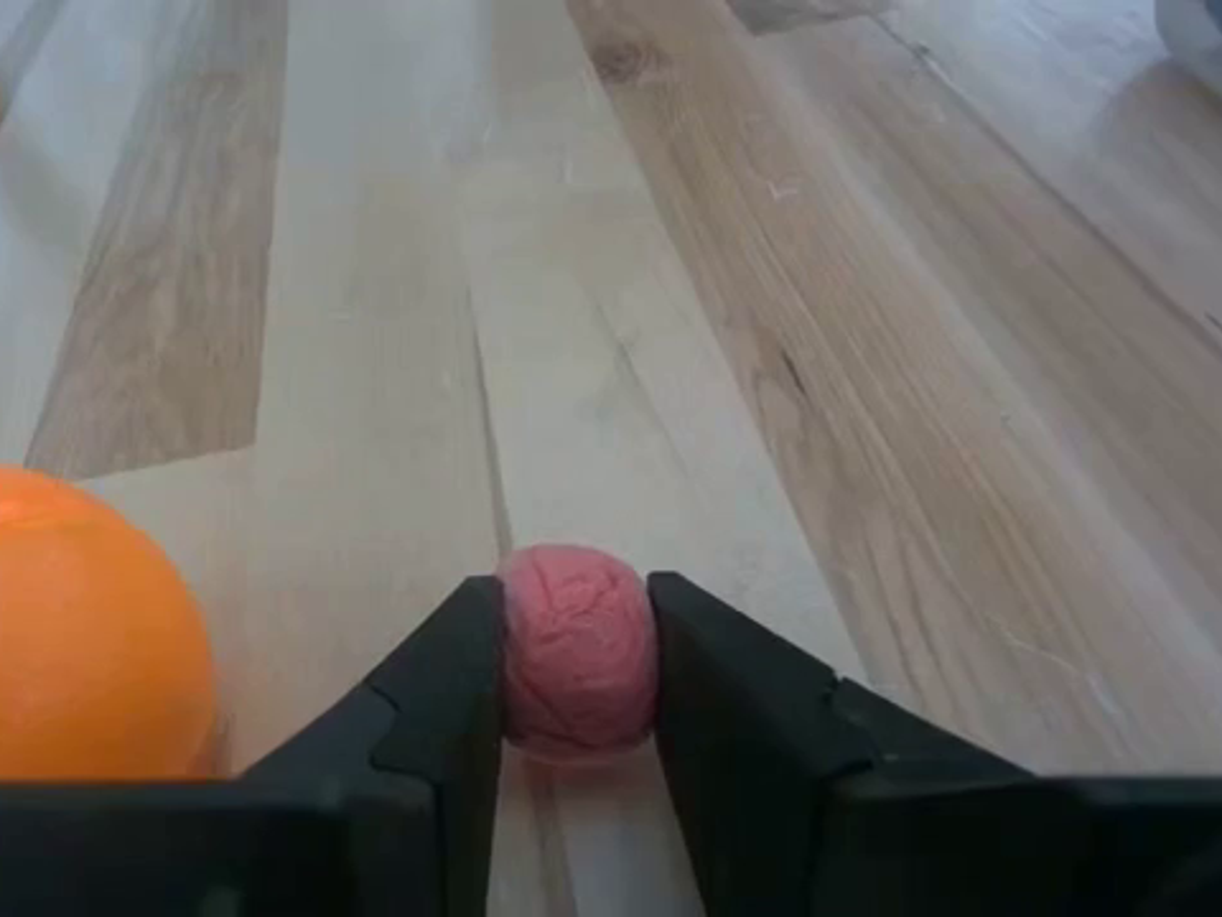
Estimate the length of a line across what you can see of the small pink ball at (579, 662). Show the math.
Actual size ≈ 2.4 cm
Endpoints: (575, 547), (583, 761)
Apparent size = √((583 - 575)² + (761 - 547)²) = 214 px
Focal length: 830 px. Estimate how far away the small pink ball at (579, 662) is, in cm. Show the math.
Depth = focal length × actual size / apparent size = 830 × 2.4 / 214 = 9.3 cm
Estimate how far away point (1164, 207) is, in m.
0.156
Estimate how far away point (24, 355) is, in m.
0.176
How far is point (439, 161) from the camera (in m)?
0.202
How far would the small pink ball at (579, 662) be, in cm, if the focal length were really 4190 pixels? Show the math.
Depth = focal length × actual size / apparent size = 4190 × 2.4 / 214 = 47.0 cm
